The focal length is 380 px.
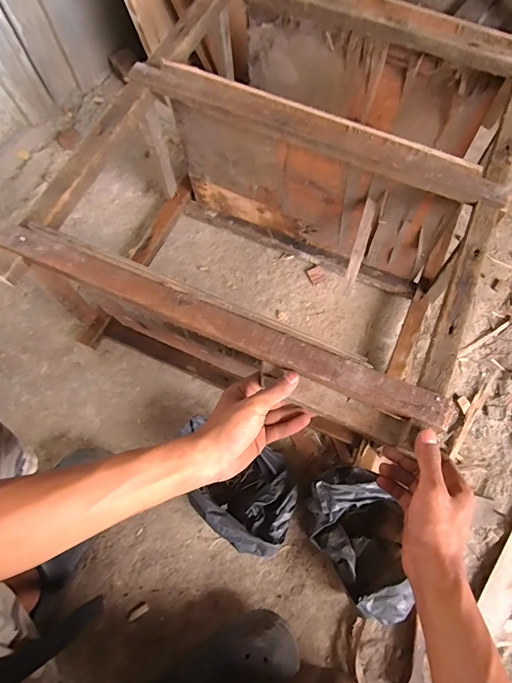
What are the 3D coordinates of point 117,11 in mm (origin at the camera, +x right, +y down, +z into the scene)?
(-291, -705, 907)

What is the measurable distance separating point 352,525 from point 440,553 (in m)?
0.286

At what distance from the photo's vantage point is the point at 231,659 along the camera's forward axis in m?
0.450

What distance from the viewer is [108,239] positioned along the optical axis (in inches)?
31.39

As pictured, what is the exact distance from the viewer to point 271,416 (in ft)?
1.398

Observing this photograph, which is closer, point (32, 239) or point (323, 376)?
point (323, 376)

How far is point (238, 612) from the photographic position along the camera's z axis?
52.9cm

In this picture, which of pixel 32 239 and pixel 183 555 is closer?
pixel 32 239

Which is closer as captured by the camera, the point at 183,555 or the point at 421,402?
the point at 421,402

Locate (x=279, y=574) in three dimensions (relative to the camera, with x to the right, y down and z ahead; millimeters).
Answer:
(37, 360, 551)

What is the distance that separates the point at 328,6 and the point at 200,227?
408 millimetres

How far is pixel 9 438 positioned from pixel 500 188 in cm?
66.6

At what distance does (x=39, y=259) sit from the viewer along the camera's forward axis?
45.9 centimetres

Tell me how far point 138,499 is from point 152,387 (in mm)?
344

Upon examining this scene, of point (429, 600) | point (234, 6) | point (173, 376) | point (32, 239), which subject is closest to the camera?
point (429, 600)

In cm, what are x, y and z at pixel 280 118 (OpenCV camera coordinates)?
(3.6, -29.4, 52.9)

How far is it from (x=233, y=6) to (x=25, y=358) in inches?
32.76

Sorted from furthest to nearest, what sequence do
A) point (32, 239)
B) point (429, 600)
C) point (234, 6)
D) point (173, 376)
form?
point (234, 6) > point (173, 376) > point (32, 239) > point (429, 600)

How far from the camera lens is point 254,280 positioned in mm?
751

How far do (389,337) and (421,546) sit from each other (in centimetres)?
44.5

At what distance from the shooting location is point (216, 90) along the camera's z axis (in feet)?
1.801

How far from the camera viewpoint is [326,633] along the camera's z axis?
0.513 meters

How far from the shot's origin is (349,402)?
0.399 m
